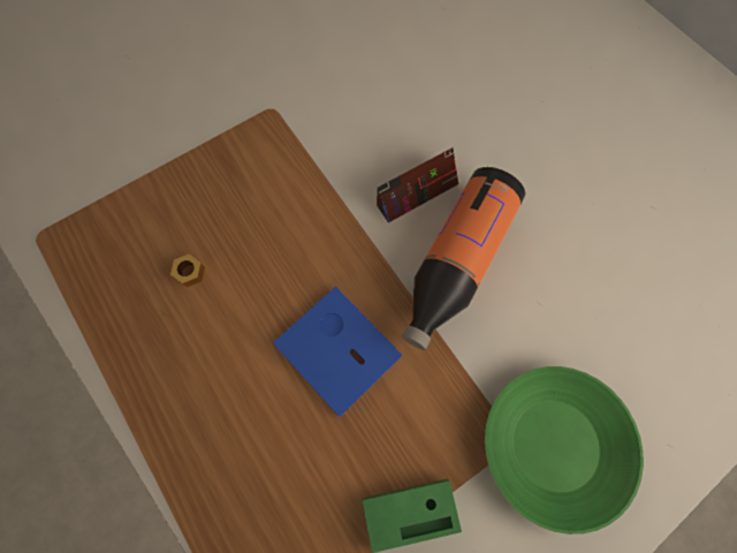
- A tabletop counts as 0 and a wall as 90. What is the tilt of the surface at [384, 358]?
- 0°.
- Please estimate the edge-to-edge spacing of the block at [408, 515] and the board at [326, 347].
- 8.6 centimetres.
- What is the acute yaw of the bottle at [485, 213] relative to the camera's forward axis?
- 27°.
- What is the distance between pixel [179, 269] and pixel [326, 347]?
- 20.1 centimetres.
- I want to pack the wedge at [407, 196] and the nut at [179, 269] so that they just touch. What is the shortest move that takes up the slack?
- 22.6 centimetres.
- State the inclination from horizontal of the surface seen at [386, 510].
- 0°.
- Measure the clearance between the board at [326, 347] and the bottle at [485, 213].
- 1.7 centimetres.
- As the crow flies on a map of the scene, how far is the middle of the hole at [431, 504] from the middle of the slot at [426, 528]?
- 2.2 centimetres.
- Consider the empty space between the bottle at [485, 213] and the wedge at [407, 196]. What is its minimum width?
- 2.3 centimetres.
